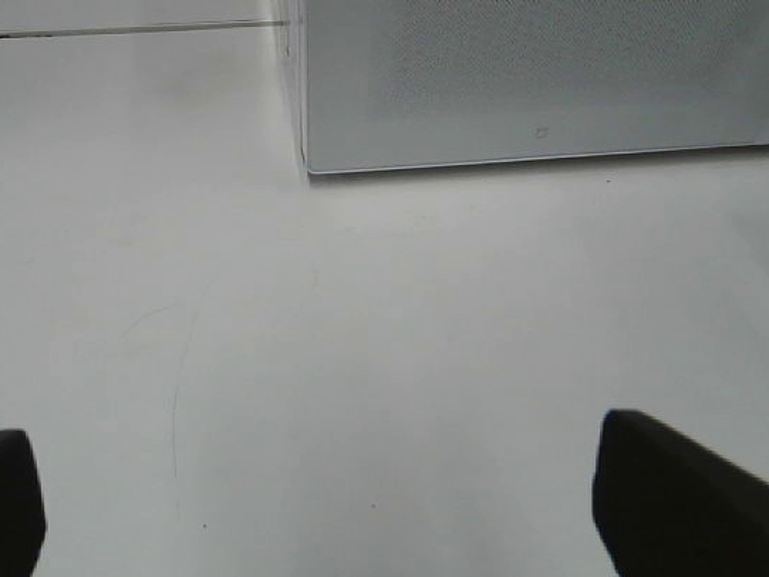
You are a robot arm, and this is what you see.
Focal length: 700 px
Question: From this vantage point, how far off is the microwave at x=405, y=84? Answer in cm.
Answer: I'd estimate 48.4 cm.

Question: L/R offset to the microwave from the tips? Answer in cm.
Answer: Should be 6.5 cm to the right.

